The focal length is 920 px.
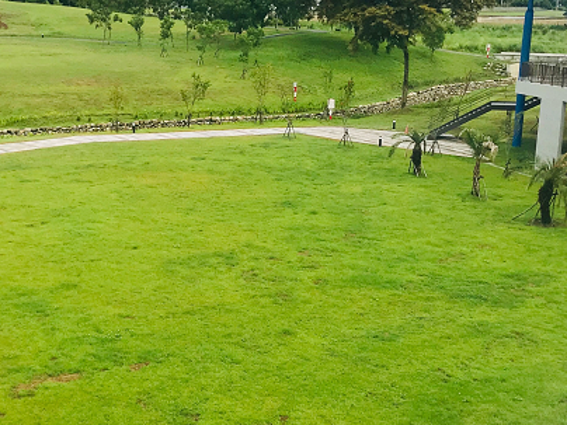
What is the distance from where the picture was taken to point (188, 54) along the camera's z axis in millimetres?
67837

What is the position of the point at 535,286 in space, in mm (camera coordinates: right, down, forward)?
(5457, 1639, 20384)

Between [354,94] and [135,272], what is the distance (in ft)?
133

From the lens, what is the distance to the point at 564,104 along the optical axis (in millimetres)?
36190

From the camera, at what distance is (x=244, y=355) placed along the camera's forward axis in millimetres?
15890

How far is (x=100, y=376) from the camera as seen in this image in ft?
48.5

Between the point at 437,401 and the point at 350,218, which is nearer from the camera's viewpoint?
the point at 437,401

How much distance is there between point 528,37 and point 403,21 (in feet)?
49.5

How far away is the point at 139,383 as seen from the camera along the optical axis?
47.8 ft

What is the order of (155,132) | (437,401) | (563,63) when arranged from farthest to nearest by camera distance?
(155,132), (563,63), (437,401)

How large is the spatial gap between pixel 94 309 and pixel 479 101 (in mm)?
37086

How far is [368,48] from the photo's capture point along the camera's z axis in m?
72.5

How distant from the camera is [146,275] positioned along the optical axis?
798 inches

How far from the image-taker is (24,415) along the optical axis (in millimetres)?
13288

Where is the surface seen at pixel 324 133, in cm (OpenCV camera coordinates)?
(187, -359, 4310)

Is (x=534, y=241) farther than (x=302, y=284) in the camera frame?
Yes

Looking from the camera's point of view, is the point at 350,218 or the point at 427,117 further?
the point at 427,117

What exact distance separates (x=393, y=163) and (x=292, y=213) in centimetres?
985

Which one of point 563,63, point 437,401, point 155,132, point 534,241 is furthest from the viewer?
point 155,132

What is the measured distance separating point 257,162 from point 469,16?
33.3 meters

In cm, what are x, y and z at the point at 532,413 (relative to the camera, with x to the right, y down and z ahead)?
(376, 304, 1403)

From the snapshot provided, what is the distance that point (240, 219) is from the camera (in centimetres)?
2579

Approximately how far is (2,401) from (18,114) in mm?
36947
